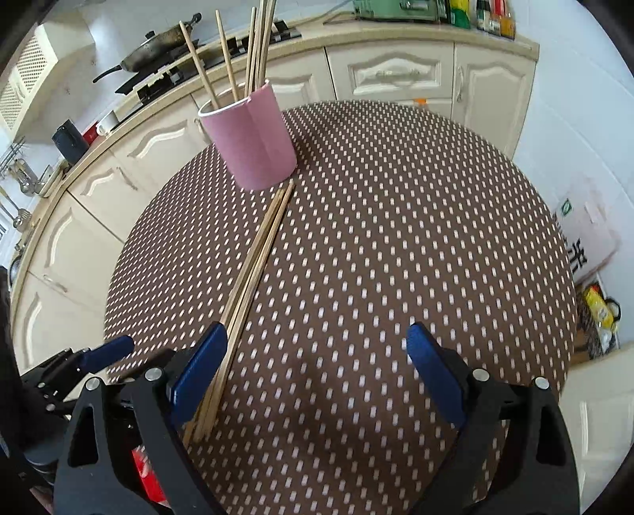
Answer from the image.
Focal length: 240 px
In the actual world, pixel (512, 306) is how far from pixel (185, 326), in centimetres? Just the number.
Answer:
27.6
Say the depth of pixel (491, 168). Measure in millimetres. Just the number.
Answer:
208
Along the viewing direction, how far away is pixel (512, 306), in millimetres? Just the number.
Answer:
140
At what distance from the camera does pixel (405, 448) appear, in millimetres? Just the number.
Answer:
113
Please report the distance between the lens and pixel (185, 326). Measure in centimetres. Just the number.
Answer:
19.4
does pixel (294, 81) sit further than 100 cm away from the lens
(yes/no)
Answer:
no
